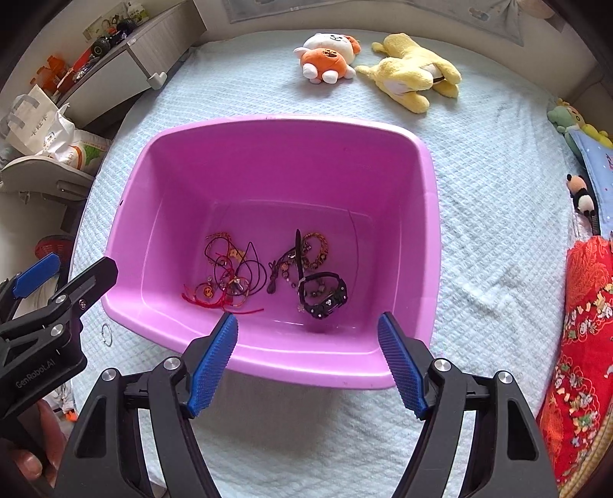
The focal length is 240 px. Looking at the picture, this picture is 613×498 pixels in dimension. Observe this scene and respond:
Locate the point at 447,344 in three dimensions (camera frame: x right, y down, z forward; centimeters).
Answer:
(23.1, 13.6, 32.3)

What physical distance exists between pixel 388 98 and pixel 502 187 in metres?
0.328

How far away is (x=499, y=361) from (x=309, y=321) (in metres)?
0.370

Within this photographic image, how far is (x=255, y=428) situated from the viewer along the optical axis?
1.064ft

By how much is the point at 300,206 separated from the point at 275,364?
0.911 feet

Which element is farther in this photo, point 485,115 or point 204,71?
point 204,71

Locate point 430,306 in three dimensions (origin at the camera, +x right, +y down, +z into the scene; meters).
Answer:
(0.099, 0.036, 0.170)

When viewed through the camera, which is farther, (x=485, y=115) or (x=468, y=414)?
(x=485, y=115)

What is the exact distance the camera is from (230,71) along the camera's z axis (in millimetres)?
508

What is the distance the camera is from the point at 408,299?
0.199 m

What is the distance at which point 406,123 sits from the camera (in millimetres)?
411

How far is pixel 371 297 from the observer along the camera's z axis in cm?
34.5

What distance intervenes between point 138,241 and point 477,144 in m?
0.683

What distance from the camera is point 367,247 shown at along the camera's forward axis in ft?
1.208

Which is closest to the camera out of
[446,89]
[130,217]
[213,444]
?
[130,217]

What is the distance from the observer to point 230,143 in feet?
0.846

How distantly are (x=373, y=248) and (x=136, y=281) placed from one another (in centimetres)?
35.5

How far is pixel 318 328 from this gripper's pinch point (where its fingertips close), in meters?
0.231

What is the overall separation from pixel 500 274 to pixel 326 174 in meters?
0.366

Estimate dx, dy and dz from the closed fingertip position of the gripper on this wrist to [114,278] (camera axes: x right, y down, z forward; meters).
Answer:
(-0.116, -0.026, -0.024)

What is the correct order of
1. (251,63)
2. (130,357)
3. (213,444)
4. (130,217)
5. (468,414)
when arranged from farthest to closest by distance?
(251,63) → (130,357) → (213,444) → (468,414) → (130,217)

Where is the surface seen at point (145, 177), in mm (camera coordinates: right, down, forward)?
(-221, -114, 249)

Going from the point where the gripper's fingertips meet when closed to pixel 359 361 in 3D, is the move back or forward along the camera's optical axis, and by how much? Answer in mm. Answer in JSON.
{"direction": "forward", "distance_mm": 69}

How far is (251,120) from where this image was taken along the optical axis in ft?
0.737

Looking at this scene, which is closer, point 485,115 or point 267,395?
point 267,395

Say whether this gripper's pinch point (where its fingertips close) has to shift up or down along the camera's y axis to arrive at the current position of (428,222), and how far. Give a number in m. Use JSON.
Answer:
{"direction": "up", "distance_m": 0.070}

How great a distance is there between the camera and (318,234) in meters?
0.377
